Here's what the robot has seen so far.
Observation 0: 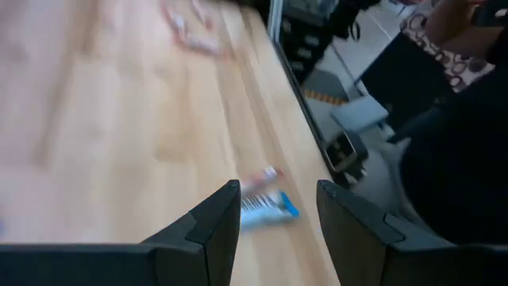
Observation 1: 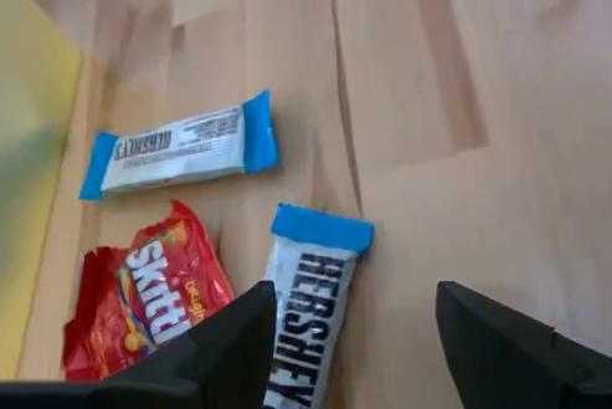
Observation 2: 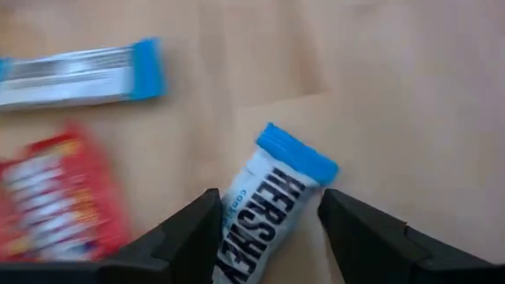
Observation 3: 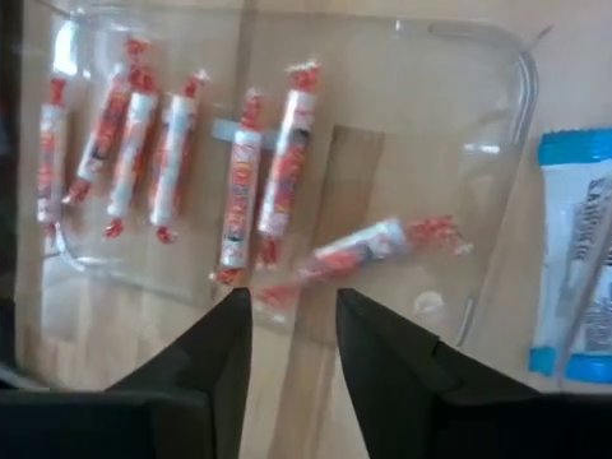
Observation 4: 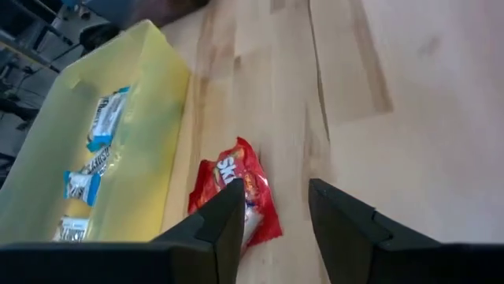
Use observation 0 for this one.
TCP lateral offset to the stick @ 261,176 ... left: 5 millimeters
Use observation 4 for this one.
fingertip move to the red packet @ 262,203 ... left: 4 millimeters, down: 45 millimeters, forward: 58 millimeters
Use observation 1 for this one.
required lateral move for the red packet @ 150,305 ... left
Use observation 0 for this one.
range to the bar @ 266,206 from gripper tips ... 166 millimeters
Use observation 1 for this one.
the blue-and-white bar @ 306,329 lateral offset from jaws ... left: 14 millimeters
